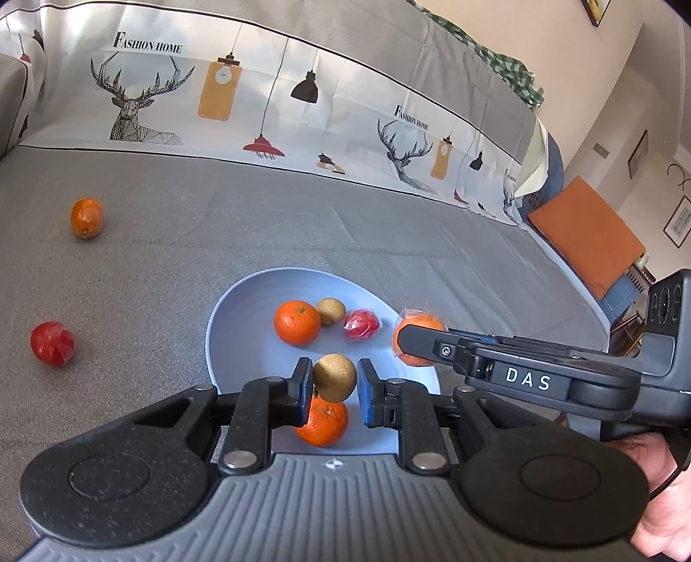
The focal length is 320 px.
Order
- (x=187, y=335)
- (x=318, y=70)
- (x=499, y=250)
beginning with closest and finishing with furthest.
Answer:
1. (x=187, y=335)
2. (x=318, y=70)
3. (x=499, y=250)

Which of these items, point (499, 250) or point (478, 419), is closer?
point (478, 419)

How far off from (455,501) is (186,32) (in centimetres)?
63.1

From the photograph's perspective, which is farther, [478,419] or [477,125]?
[477,125]

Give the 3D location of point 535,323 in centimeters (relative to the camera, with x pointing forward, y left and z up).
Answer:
(51.9, -37.3, -6.5)

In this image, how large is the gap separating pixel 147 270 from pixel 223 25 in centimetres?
45.8

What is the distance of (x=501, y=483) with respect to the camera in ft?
0.159

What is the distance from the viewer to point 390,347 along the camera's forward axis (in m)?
0.303

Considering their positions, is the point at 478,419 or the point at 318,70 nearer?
the point at 478,419

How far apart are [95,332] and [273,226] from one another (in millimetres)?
245

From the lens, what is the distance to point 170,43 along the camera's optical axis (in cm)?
36.6

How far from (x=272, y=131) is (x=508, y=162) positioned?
88.5 cm

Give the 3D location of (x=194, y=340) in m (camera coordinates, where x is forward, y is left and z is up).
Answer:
(0.225, 0.108, -0.040)

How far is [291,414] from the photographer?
0.322 ft

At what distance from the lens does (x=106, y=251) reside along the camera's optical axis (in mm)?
239

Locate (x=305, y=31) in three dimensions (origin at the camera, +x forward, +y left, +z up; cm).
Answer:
(46.4, 5.9, 48.5)

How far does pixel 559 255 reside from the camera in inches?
45.42

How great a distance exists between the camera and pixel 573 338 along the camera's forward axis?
1.857 feet

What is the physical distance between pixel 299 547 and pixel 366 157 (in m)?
0.738

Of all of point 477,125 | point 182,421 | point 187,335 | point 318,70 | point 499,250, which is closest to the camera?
point 182,421

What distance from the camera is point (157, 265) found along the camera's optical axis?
260mm

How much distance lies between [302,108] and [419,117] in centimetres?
31.9

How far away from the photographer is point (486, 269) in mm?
585
